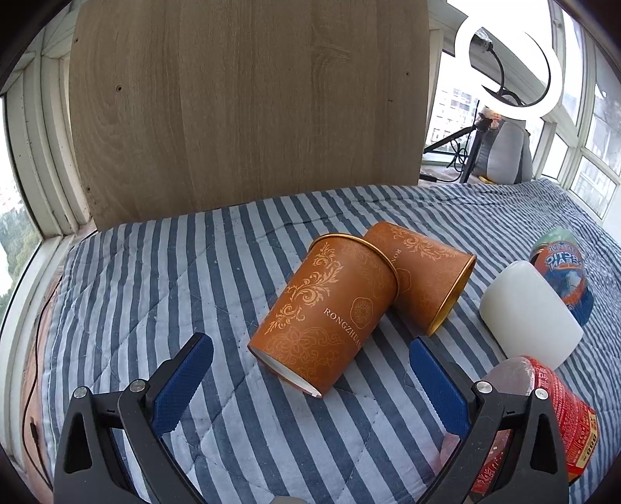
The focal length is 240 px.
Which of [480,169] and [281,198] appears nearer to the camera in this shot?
[281,198]

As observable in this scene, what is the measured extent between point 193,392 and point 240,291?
0.388 ft

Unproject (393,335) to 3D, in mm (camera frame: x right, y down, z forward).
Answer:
(64, 56, 174)

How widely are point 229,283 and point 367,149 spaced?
0.282m

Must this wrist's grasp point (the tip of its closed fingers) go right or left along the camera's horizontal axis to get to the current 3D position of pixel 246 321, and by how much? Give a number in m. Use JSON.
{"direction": "left", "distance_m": 0.050}

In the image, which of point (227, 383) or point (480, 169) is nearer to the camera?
point (227, 383)

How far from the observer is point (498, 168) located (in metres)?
0.456

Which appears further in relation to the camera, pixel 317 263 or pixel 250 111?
pixel 250 111

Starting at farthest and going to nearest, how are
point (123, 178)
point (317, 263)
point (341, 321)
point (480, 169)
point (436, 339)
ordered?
point (480, 169) → point (123, 178) → point (436, 339) → point (317, 263) → point (341, 321)

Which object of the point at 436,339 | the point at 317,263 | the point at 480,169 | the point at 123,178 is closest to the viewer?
the point at 317,263

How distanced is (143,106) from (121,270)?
0.658 feet

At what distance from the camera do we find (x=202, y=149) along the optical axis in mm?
255

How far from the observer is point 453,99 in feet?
1.244

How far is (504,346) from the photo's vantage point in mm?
150

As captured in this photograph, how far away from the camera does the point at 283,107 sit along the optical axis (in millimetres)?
258

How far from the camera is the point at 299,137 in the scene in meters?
0.290

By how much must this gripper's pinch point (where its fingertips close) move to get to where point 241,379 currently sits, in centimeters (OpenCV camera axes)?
(-4.7, 4.3, 1.2)

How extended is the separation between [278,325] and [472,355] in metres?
0.165

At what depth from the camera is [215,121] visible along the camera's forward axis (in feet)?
0.785

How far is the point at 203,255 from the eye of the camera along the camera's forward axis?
0.716 ft

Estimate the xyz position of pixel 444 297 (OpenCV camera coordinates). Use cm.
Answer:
(8.4, 2.1, 13.5)

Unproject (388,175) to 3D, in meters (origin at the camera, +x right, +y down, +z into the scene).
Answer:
(0.130, -0.151, 0.371)

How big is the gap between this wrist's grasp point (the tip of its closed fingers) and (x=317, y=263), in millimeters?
37

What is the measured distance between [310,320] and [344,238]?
5.7 centimetres

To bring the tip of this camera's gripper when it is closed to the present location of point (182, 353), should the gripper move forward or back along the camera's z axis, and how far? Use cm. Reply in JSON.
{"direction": "back", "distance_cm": 4.7}

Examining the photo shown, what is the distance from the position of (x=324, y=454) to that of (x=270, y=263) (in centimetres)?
16.6

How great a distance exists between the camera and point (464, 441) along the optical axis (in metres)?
0.041
